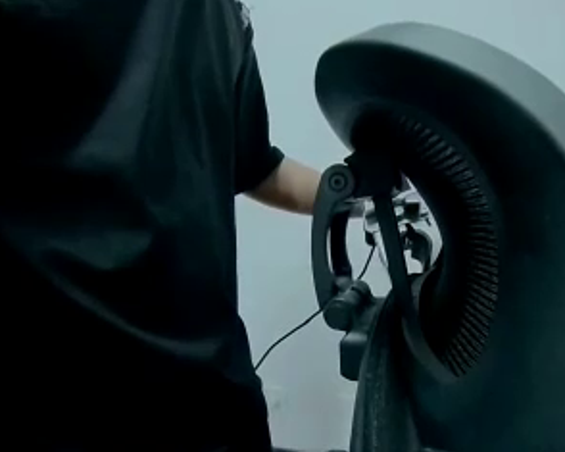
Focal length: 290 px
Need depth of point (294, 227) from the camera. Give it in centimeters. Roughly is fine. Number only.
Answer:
96
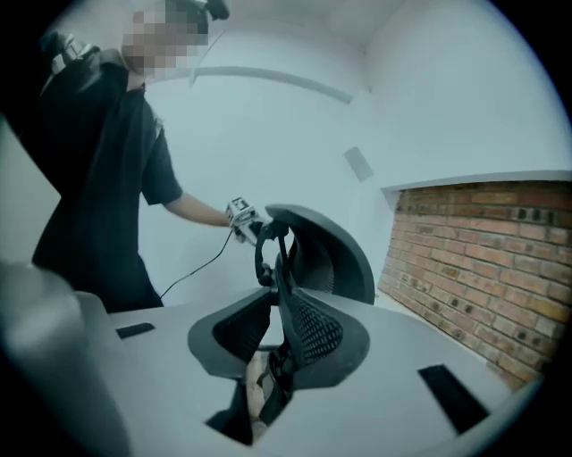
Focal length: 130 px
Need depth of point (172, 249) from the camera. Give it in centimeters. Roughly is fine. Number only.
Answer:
74
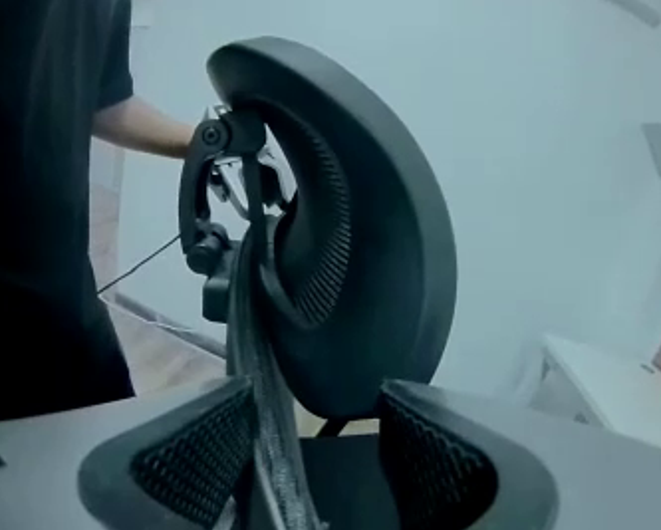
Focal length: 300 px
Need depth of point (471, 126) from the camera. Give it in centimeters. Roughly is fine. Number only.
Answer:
100
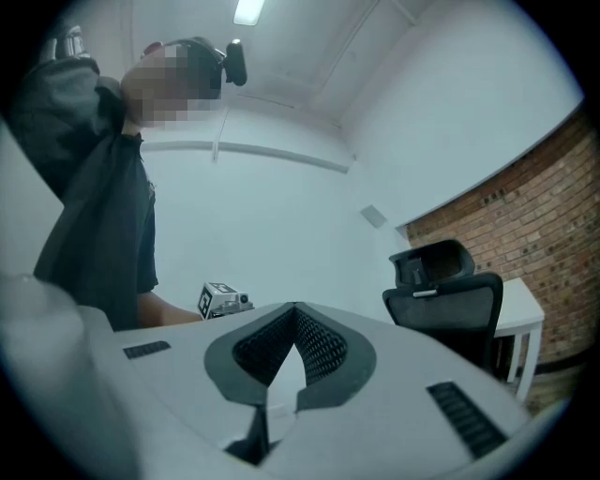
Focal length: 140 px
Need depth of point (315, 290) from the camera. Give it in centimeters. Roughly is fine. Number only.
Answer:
83
